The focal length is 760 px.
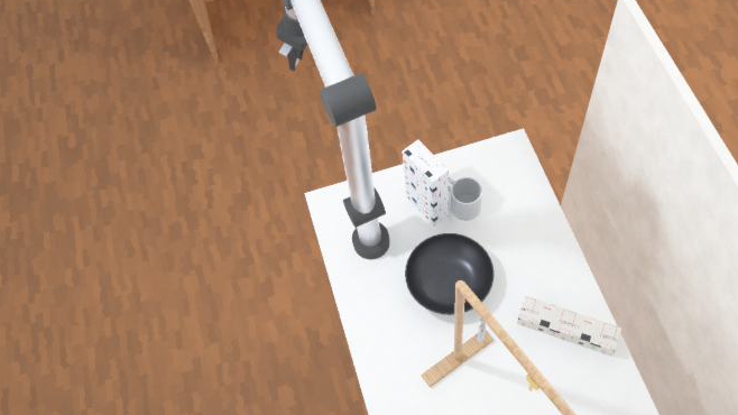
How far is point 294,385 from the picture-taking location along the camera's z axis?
2.332 metres

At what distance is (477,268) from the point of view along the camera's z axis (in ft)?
5.169

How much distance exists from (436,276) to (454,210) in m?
0.152

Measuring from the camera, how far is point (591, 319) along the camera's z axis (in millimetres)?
1476

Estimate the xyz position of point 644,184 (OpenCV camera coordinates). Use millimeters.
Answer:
(583, -49, 1583)

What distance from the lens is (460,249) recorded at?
159.4cm

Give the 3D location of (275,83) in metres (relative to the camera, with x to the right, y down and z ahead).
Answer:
(-0.355, -0.471, 2.896)

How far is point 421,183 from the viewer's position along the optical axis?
5.052 feet

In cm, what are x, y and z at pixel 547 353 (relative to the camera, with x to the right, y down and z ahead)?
(35.6, 29.1, 148.9)

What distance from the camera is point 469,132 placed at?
106.75 inches

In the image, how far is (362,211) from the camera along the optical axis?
1.457 meters

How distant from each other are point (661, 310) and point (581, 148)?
1.471 ft

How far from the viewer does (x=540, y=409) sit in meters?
1.439

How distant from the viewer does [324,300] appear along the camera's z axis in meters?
2.457

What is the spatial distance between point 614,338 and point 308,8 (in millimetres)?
843

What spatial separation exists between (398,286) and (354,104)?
578 mm

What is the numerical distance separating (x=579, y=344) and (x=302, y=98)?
65.54 inches
